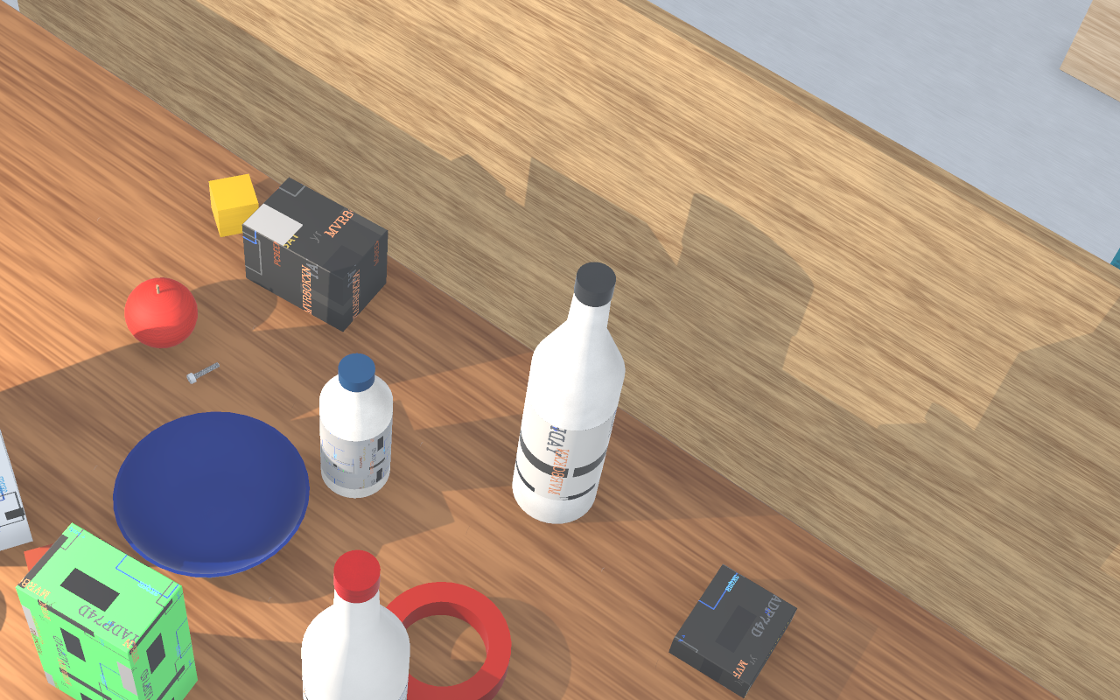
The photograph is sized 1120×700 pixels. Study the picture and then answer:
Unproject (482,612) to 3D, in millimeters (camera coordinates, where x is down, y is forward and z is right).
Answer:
(218, 1350, -64)

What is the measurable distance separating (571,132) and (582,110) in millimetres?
39

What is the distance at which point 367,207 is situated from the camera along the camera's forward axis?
2.031 metres

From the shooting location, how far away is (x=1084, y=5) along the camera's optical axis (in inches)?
124.02

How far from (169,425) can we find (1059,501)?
85.5cm

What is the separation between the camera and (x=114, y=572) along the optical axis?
1183 mm

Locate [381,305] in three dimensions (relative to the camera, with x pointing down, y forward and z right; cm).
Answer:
(-4.2, 155.7, -17.1)

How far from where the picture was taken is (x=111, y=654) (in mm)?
1166

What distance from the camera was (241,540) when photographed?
1.388 m

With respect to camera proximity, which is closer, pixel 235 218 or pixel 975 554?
pixel 235 218

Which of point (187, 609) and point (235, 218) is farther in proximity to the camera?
point (235, 218)

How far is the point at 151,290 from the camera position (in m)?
1.465

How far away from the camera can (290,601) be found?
1.364m

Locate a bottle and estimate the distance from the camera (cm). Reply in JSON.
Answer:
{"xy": [570, 406], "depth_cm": 128.8}

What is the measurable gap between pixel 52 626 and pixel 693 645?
1.673 feet

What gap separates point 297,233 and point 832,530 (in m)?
0.736

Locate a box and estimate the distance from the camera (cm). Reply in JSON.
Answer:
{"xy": [732, 630], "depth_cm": 136.1}

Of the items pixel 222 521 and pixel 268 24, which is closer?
pixel 222 521

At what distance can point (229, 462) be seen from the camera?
4.684 feet
